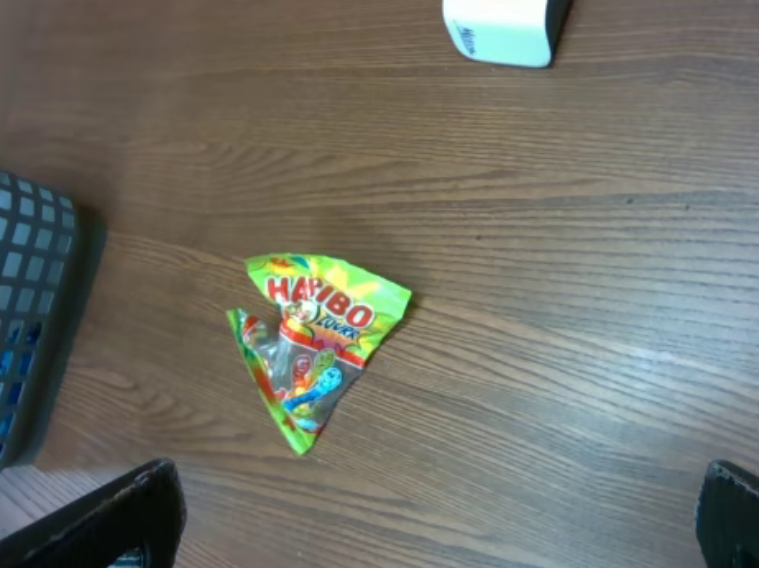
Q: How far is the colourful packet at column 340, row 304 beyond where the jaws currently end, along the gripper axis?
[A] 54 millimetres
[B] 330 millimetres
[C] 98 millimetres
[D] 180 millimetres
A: B
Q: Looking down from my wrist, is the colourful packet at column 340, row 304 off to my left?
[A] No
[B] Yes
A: B
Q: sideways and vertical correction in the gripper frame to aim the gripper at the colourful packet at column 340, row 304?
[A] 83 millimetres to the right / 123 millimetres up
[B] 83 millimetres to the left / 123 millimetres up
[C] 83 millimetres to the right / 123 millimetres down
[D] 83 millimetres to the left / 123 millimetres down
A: D
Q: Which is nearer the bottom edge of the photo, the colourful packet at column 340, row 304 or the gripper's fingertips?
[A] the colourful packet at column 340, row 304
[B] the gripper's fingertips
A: B
